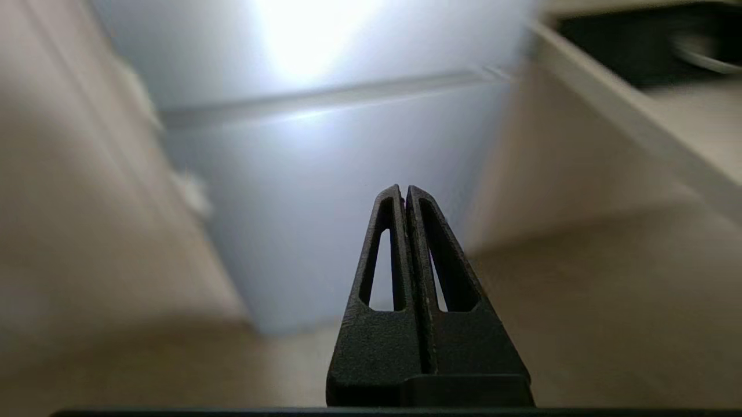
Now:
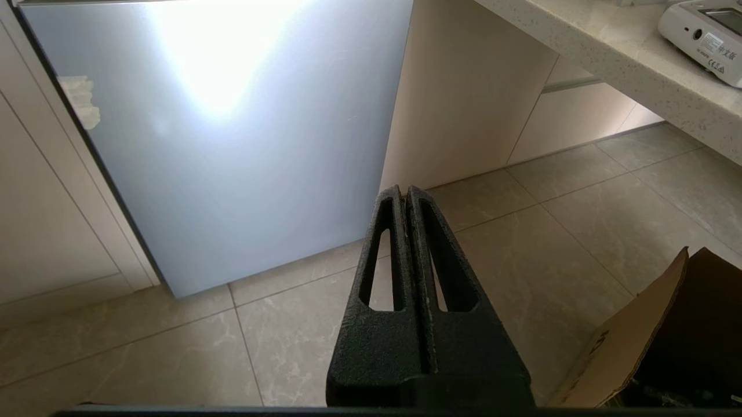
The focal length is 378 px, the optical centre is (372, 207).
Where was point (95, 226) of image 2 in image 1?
[199, 273]
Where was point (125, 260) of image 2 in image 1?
[221, 299]
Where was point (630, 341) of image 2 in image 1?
out of view
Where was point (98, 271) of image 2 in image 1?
[198, 307]
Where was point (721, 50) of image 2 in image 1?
out of view
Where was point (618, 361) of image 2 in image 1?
out of view
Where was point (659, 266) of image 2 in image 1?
out of view
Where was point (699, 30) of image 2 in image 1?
out of view
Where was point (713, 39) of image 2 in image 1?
out of view
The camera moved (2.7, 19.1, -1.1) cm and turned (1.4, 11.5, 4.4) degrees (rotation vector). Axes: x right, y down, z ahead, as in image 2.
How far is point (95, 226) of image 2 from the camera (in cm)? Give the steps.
Match in image 1: (199, 273)
Lens distortion: small
Corrected for the turn = (199, 273) rotated by (-1.4, -11.5, -4.4) degrees = (102, 309)
Parallax in y = 309 - 226 = 83 px
Pixels from centre = 309 - 207 = 102 px
Depth = (focal length * move down - pixels from centre * move ahead) / parallax = (378 * 19.1 - 102 * (-1.1)) / 83 = (7219.8 - (-112.2)) / 83 = 7332 / 83 = 88.3 cm
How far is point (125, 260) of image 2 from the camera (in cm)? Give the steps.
Match in image 1: (221, 299)
Lens distortion: small
Corrected for the turn = (221, 299) rotated by (-1.4, -11.5, -4.4) degrees = (132, 335)
Parallax in y = 335 - 260 = 75 px
Pixels from centre = 335 - 207 = 128 px
Depth = (focal length * move down - pixels from centre * move ahead) / parallax = (378 * 19.1 - 128 * (-1.1)) / 75 = (7219.8 - (-140.8)) / 75 = 7360.6 / 75 = 98.1 cm
